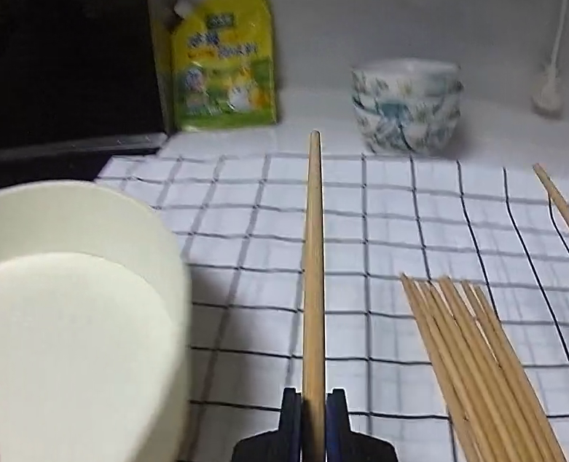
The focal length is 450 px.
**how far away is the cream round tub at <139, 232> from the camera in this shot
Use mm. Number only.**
268

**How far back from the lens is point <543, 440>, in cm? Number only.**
19.9

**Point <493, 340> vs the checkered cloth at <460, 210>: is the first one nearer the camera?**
yes

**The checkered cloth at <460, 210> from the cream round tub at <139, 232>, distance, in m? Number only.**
0.278

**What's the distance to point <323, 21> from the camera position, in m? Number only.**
0.505

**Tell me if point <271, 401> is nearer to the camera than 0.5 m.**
yes

